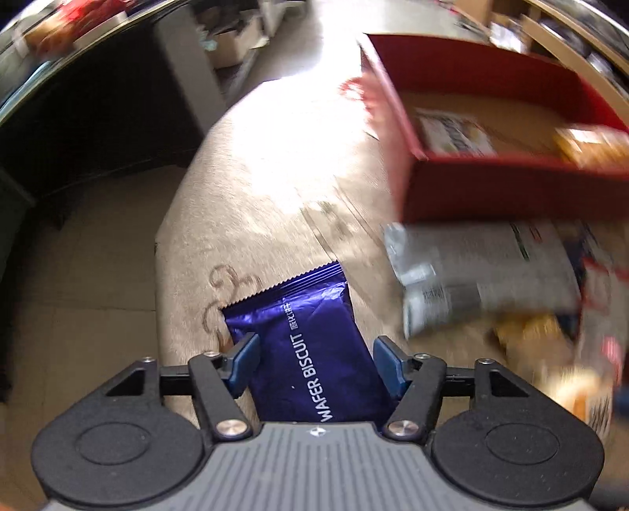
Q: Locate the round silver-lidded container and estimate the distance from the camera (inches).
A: I can't find the round silver-lidded container in this picture.
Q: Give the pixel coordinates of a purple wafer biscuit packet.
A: (311,346)
